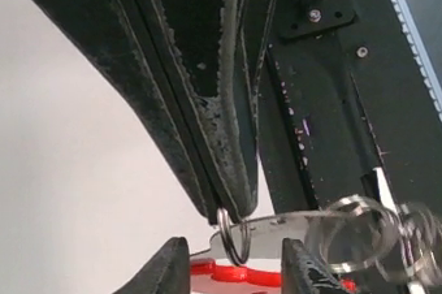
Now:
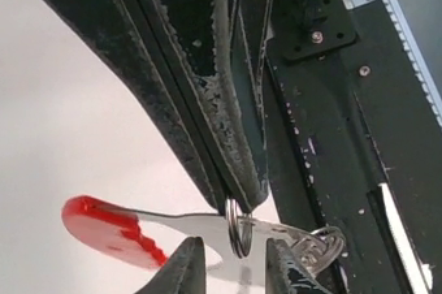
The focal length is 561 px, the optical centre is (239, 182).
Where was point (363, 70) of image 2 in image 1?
[360, 51]
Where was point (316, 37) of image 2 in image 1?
[314, 15]
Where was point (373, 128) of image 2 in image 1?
[370, 111]
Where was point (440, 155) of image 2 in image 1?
[436, 141]
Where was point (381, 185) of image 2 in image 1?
[376, 169]
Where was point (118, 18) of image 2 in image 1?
moved
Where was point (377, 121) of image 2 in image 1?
[374, 104]
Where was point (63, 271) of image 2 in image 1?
[46, 249]
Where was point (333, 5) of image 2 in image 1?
out of view
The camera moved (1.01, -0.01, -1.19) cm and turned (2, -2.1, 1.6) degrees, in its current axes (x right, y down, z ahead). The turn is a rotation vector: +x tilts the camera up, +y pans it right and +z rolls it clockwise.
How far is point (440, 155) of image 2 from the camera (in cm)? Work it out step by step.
Same point in image 1: (436, 141)
Lens distortion: small
Corrected for the turn = (436, 141) rotated by (-2, 2.1, -1.6) degrees = (458, 154)
Disparity in x = 458 - 440 = 18 px
Pixels from centre = 458 - 239 = 219 px
Depth = (focal length × move right - pixels from centre × move ahead) / disparity = (561 × 1.01 - 219 × (-1.19)) / 18 = (566.61 - (-260.61)) / 18 = 827.22 / 18 = 46.0 cm
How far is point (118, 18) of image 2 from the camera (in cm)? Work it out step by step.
Same point in image 1: it moved, so can't triangulate
Depth ≈ 9.1 cm
